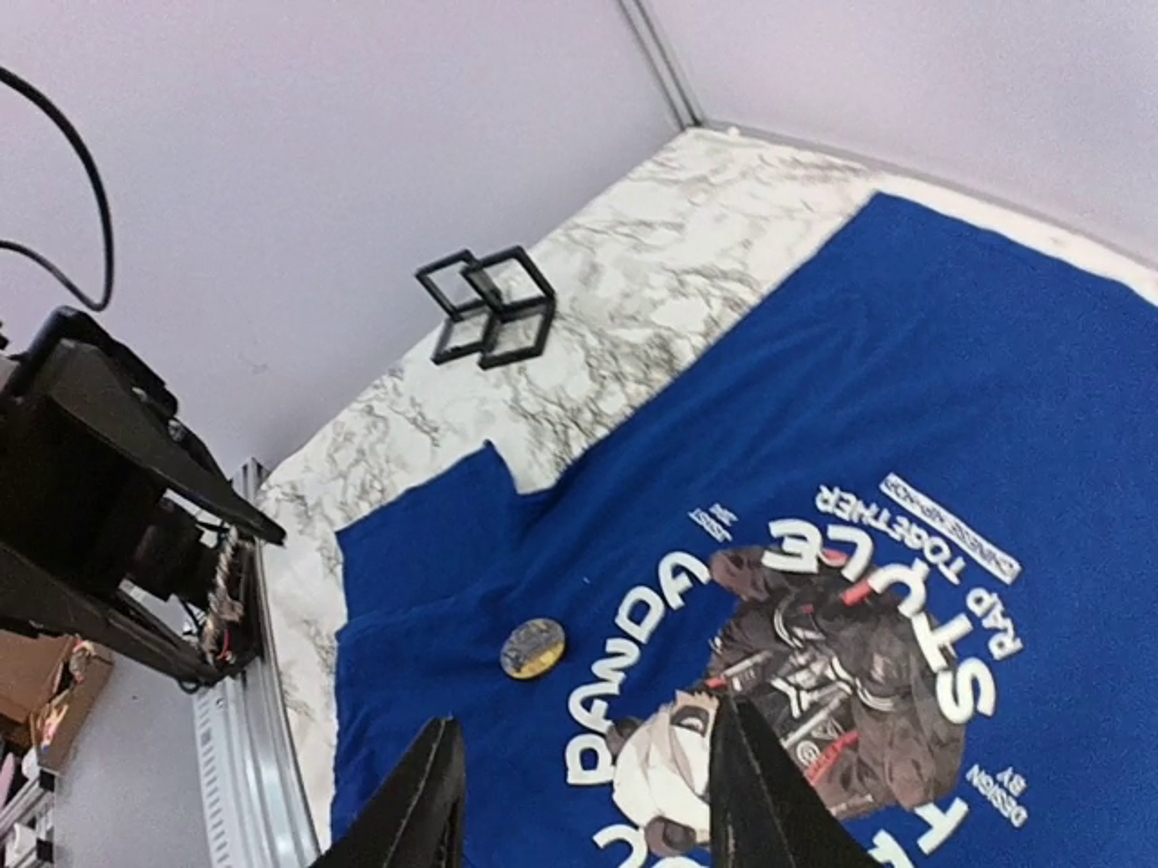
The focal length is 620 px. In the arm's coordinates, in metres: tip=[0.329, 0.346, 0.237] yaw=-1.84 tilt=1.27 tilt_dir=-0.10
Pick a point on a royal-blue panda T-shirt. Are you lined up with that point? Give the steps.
Royal-blue panda T-shirt: at (874, 525)
Where the gripper would land if lowered vertically: (791, 835)
Gap right in the image: about 0.077 m
Gap up in the image: about 0.149 m
Image right, in the arm's axes = (cos(yaw), sin(yaw)) = (cos(-1.84), sin(-1.84)) = (-0.266, -0.964)
Image up, in the arm's axes = (-sin(yaw), cos(yaw)) = (0.964, -0.266)
Move = gap right * image right + gap up * image up = 0.077 * (-0.266, -0.964) + 0.149 * (0.964, -0.266) = (0.123, -0.114) m
New position = tip + move = (0.329, 0.346) + (0.123, -0.114) = (0.452, 0.232) m
Distance to move = sqrt(0.123^2 + (-0.114)^2) = 0.168 m
Lined up (within 0.02 m)? 0.168 >= 0.02, so no
